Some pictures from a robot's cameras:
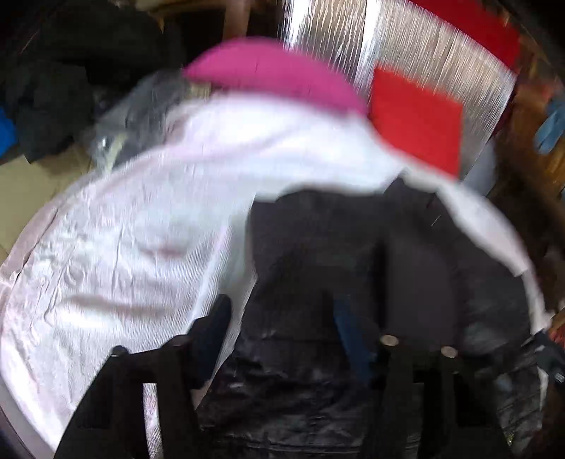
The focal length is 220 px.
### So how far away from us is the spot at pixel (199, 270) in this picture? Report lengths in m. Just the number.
0.215

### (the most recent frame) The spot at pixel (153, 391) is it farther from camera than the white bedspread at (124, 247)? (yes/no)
No.

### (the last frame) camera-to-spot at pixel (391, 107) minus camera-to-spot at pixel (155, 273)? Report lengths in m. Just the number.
0.347

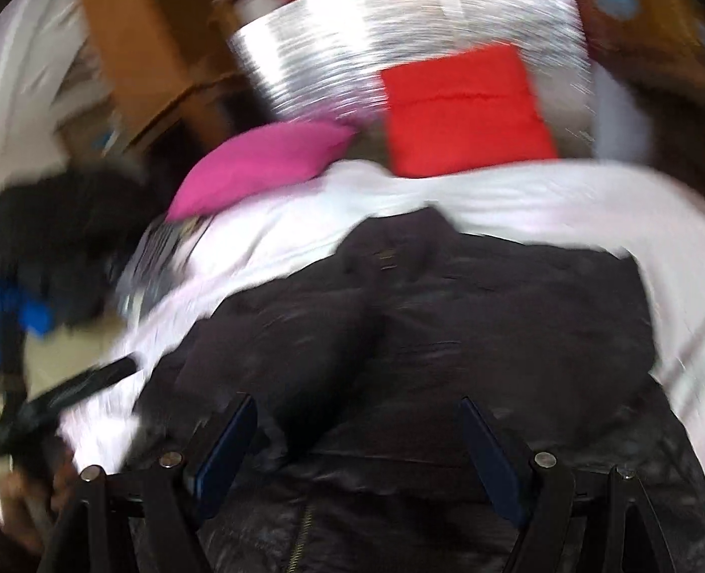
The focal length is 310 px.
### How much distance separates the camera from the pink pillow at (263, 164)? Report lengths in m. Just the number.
0.535

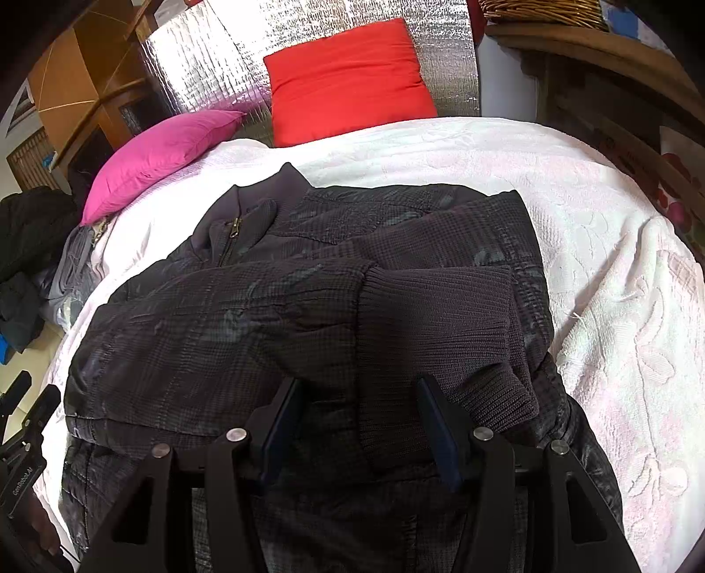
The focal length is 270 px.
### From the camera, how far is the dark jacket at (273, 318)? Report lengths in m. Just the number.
0.144

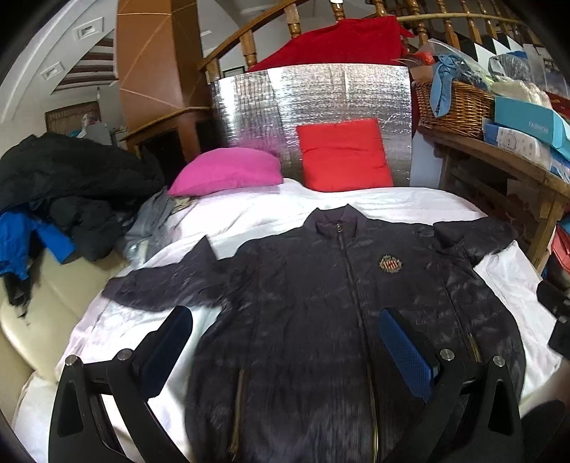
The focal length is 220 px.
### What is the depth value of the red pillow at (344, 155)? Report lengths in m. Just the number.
0.896

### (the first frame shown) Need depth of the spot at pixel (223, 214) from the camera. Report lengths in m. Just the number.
0.276

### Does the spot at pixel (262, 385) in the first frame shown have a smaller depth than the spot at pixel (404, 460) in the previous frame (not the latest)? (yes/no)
No.

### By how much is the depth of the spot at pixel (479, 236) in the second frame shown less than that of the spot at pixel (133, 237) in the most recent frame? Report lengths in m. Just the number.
0.232

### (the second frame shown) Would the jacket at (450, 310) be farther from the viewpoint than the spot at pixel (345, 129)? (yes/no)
No.

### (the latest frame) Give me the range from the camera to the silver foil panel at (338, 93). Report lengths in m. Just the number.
0.853

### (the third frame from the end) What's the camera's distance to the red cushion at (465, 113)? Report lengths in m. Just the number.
0.615

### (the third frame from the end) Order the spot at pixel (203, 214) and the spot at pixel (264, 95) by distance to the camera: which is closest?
spot at pixel (203, 214)

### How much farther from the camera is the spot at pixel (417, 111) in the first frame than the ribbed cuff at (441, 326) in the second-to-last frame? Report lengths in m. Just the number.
0.424

